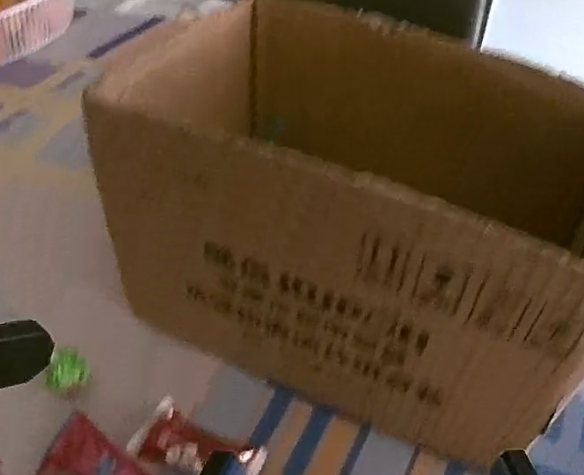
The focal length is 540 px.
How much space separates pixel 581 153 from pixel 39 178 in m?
0.403

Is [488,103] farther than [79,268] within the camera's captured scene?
No

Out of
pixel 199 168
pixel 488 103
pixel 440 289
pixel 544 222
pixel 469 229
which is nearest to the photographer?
pixel 469 229

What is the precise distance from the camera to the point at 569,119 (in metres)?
0.252

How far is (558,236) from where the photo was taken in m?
0.297

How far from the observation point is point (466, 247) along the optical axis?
0.528ft

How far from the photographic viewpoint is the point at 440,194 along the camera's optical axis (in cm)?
32.5

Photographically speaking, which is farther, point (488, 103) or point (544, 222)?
point (544, 222)

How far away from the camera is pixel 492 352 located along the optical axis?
0.600 feet

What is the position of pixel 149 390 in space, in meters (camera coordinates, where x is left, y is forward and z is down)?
(0.080, 0.283, 0.081)

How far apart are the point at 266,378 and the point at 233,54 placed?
0.190 metres

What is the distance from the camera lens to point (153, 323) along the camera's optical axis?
1.006ft

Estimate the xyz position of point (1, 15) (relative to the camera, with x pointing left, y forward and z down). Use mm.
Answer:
(358, 554, -279)

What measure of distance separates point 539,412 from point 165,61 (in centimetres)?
23.6

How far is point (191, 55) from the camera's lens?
0.276m

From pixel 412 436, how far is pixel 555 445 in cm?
8.6

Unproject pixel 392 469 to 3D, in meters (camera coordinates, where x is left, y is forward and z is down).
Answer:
(-0.049, 0.249, 0.115)

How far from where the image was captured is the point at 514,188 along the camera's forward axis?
0.967 ft

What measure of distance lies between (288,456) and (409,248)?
140 mm

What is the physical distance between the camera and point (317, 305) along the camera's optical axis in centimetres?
21.7

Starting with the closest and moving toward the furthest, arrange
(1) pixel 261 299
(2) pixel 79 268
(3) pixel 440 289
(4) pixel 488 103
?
(3) pixel 440 289, (1) pixel 261 299, (4) pixel 488 103, (2) pixel 79 268

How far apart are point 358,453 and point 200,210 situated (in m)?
0.144
